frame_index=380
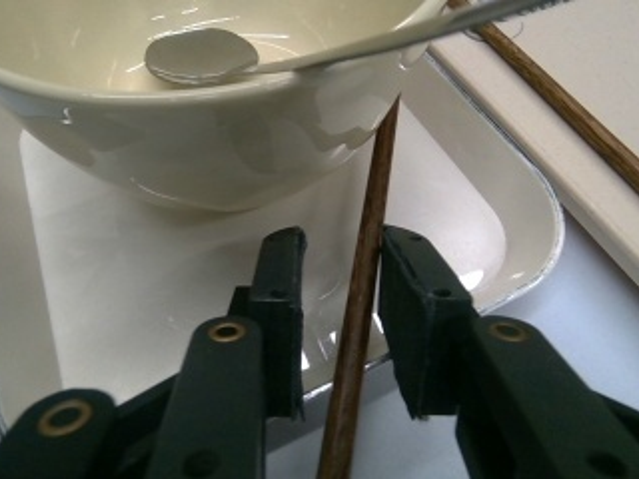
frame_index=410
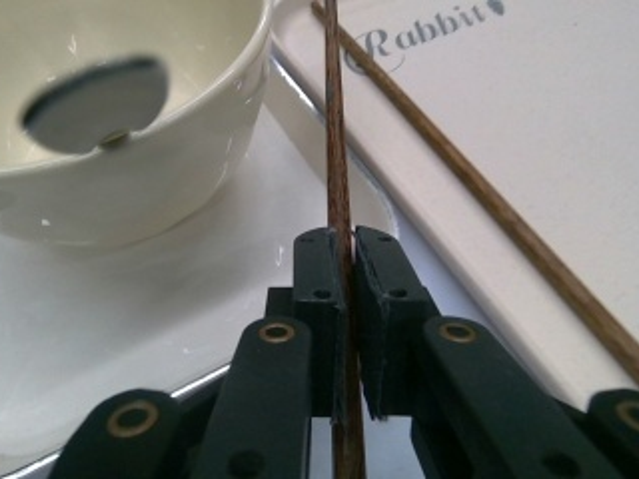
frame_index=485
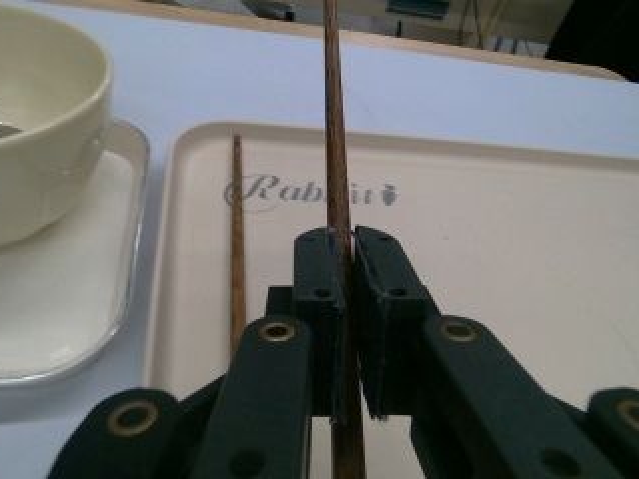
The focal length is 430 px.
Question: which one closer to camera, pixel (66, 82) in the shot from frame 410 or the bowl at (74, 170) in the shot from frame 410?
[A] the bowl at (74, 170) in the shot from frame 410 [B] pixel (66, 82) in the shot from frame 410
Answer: [A] the bowl at (74, 170) in the shot from frame 410

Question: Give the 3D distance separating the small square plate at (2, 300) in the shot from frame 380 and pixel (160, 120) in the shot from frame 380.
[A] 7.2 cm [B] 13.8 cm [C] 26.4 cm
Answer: [A] 7.2 cm

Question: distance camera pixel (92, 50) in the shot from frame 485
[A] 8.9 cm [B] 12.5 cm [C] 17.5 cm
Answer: [C] 17.5 cm

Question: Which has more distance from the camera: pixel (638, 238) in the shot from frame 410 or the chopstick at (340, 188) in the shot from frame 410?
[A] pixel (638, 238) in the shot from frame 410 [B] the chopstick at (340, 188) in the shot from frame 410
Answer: [A] pixel (638, 238) in the shot from frame 410

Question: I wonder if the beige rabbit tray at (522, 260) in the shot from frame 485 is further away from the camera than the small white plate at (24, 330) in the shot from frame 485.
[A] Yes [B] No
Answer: [A] Yes

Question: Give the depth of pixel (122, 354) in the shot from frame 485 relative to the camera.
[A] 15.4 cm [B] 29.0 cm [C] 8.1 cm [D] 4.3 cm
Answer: [A] 15.4 cm

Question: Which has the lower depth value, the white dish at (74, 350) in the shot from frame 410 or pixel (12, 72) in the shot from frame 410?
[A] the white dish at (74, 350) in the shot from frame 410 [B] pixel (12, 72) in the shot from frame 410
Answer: [A] the white dish at (74, 350) in the shot from frame 410

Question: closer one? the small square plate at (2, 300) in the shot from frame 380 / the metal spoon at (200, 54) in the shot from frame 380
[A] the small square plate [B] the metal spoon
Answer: [A] the small square plate

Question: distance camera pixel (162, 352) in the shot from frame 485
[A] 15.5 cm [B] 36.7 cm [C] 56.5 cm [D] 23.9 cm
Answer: [A] 15.5 cm

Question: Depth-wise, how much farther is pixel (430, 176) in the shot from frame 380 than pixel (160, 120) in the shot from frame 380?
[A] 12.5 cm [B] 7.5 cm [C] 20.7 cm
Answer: [B] 7.5 cm

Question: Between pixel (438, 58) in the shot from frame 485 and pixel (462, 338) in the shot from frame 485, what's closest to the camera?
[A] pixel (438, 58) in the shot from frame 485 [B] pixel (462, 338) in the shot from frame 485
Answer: [B] pixel (462, 338) in the shot from frame 485

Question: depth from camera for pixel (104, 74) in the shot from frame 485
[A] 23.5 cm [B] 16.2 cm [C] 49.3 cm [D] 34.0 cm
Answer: [B] 16.2 cm

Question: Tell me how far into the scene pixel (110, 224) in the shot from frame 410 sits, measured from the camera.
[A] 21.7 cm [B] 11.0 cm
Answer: [B] 11.0 cm

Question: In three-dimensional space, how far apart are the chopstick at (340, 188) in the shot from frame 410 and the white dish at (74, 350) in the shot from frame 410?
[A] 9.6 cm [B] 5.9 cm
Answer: [A] 9.6 cm

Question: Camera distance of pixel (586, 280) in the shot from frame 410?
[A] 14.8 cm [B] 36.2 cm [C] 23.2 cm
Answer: [A] 14.8 cm

